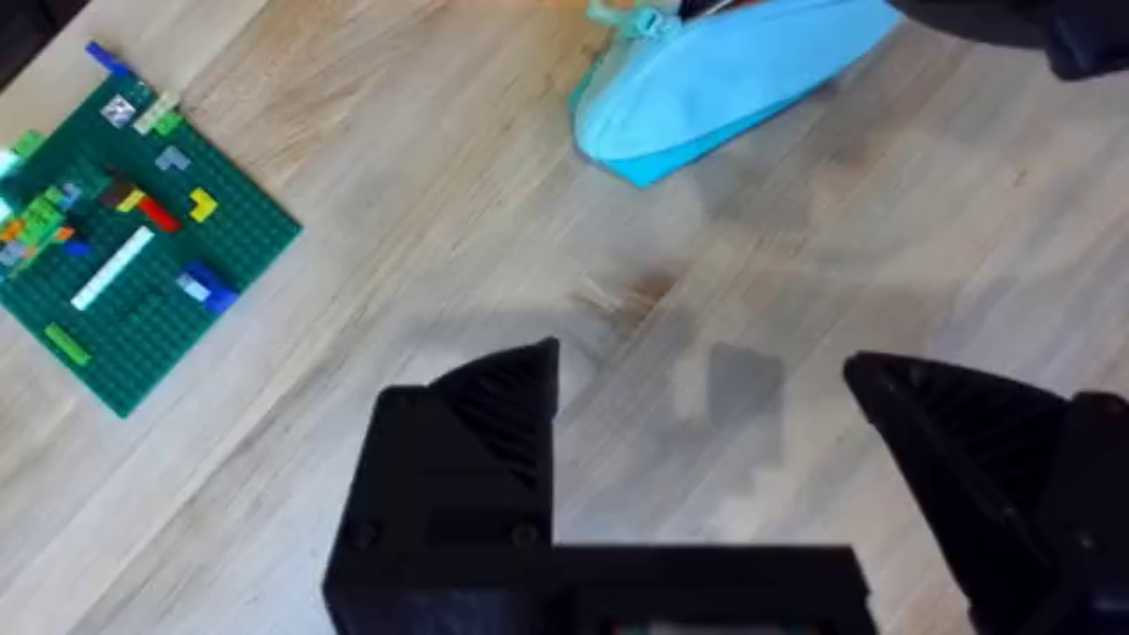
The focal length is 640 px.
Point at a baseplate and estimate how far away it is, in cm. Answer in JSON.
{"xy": [143, 323], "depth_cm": 39.7}
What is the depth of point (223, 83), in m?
0.415
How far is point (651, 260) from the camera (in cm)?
40.1
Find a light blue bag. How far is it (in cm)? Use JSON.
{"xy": [695, 78], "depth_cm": 34.5}
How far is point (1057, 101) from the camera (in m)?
0.412
